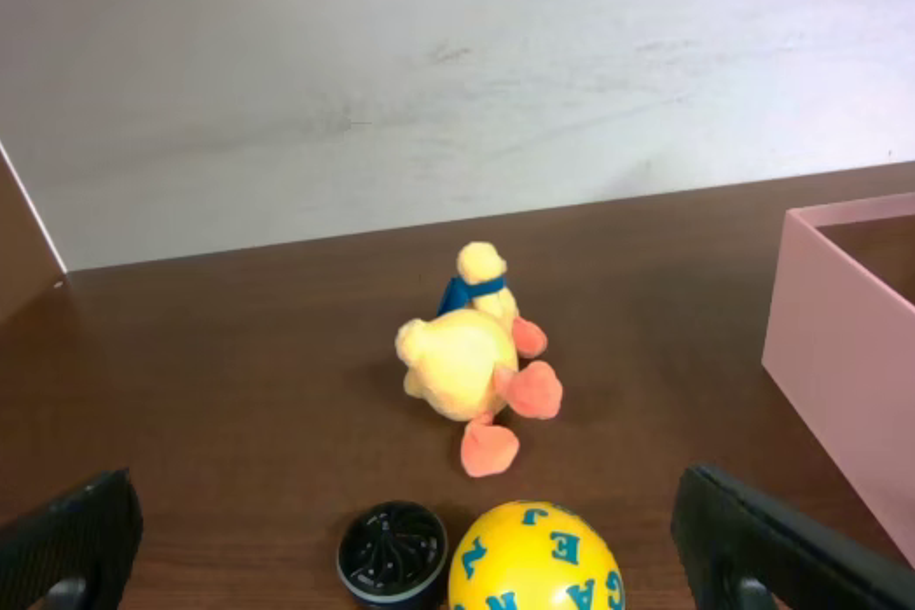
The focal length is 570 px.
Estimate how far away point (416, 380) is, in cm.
35.2
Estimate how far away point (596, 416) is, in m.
0.337
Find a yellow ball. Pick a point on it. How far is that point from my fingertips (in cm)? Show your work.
Where the fingertips would meet: pixel (405, 497), depth ~ 9.5 cm
Yellow ball: pixel (535, 563), depth ~ 20.8 cm
Ahead = object depth - fingertip depth = 20.8 - 9.5 = 11.3 cm
Right of the fingertips ~ 4.7 cm
Down from the fingertips ~ 6.4 cm
Distance = sqrt(ahead**2 + right**2 + down**2) = sqrt(11.3**2 + 4.7**2 + 6.4**2) = 13.8 cm
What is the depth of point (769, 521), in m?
0.072
